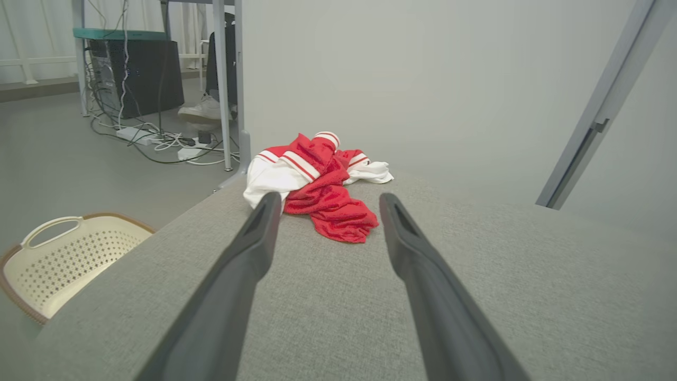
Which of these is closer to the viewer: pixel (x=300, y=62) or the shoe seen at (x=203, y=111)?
pixel (x=300, y=62)
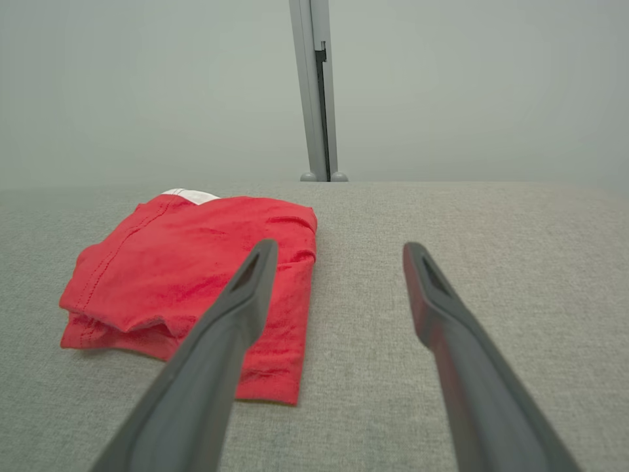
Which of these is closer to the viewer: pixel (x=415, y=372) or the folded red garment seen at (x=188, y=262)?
pixel (x=415, y=372)
